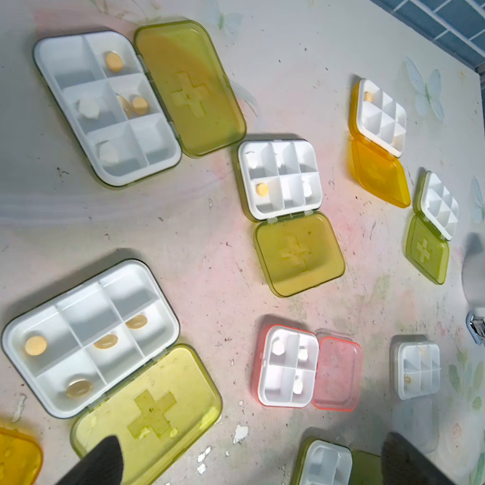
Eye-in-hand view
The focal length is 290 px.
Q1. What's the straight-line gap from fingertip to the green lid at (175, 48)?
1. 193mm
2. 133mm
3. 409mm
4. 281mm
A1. 4. 281mm

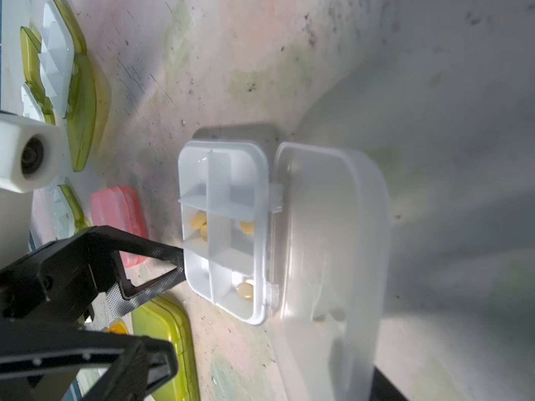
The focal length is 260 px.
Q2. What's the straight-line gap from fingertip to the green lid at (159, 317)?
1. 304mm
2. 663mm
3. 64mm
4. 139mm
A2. 4. 139mm

